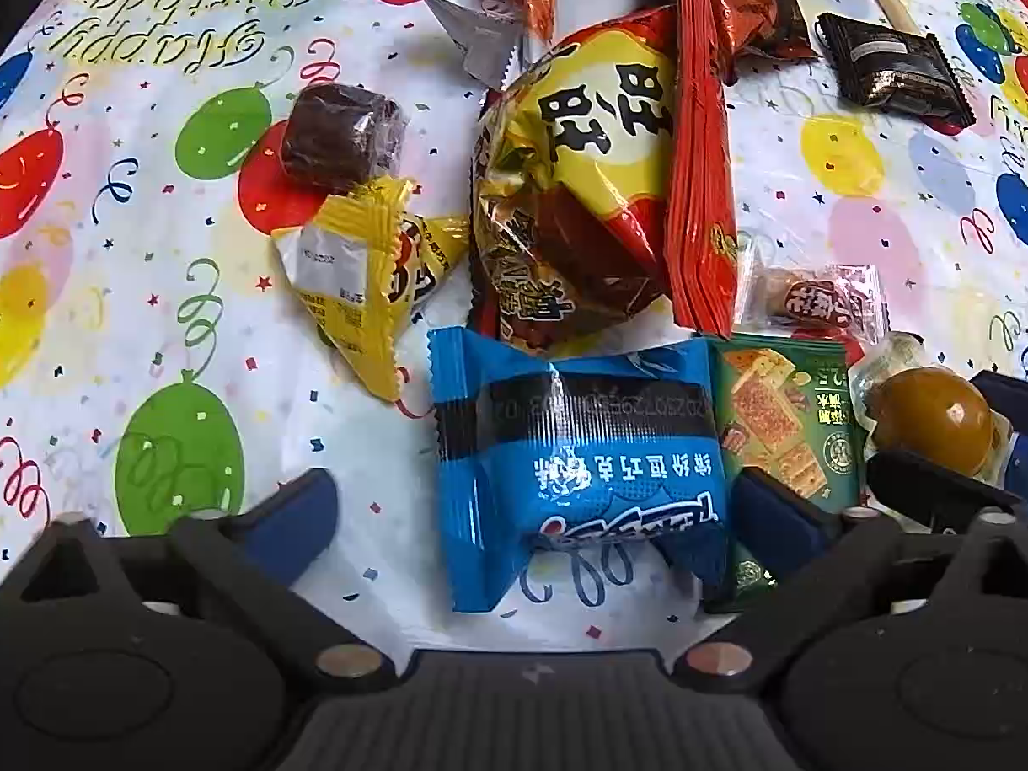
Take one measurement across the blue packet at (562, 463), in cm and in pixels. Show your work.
Real size: about 6.6 cm
Opposite edges: (439, 471), (720, 454)
Size in the image = sqrt((720 - 439)^2 + (471 - 454)^2) = 282 px
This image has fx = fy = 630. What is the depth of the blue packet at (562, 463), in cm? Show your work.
Distance from the camera = focal length * real size / size in the image = 630 * 6.6 / 282 = 14.7 cm
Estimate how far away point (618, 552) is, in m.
0.164
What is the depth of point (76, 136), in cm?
19.6
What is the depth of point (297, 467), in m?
0.162
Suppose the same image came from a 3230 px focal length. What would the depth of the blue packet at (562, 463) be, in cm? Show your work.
Distance from the camera = focal length * real size / size in the image = 3230 * 6.6 / 282 = 75.6 cm
